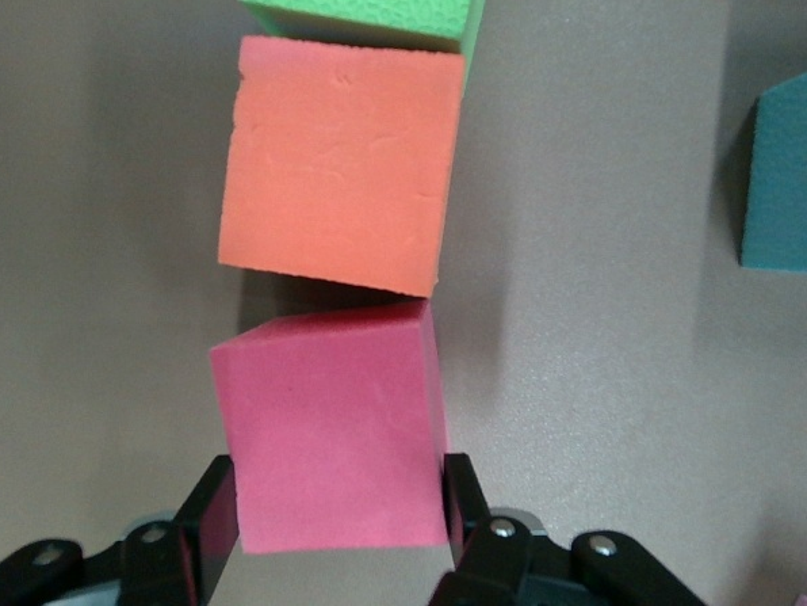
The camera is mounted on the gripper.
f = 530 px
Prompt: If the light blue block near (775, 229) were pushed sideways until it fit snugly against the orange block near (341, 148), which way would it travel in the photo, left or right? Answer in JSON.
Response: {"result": "left"}

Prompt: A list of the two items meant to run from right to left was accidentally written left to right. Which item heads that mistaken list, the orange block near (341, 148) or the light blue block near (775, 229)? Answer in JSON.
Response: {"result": "the orange block"}

